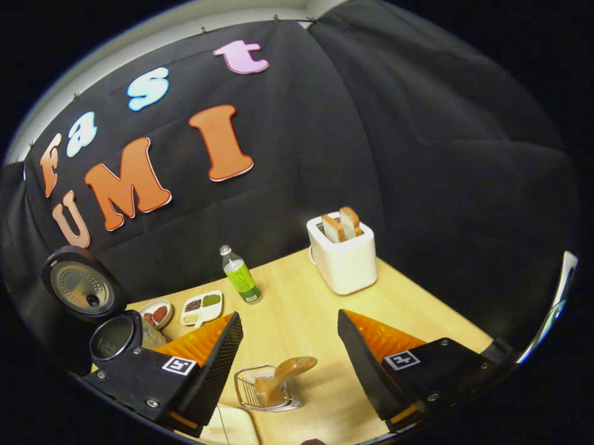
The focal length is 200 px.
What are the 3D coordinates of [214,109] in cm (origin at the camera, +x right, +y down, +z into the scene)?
(-28.8, -46.5, 55.9)

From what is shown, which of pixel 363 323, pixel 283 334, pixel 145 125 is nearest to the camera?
pixel 363 323

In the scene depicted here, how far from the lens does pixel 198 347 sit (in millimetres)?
80

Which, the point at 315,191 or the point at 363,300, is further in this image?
the point at 315,191

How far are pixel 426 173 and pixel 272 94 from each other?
2.107 feet

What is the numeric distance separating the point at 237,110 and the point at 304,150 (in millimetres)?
302

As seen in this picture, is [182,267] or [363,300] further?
[182,267]

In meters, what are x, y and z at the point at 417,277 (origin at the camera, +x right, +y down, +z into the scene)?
(0.552, 0.278, 0.745)

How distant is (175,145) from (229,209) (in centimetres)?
34.3

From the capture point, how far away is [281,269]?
2.219 ft

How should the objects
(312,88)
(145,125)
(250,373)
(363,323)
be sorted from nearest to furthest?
1. (363,323)
2. (250,373)
3. (145,125)
4. (312,88)

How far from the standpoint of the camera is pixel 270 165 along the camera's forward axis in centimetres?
67.9

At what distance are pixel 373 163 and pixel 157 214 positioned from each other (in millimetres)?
899

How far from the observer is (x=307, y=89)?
0.62m

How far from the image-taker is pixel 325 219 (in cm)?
45.7

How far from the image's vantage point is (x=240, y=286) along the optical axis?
1.645 ft

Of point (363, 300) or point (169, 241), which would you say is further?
point (169, 241)

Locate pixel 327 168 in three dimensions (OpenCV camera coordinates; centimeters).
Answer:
(11.9, -23.6, 73.1)

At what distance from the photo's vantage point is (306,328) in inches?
15.38

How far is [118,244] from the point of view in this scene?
56.8cm

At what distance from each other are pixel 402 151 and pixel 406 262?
0.54 m

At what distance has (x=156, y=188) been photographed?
1.899ft

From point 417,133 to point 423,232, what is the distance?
1.371 feet
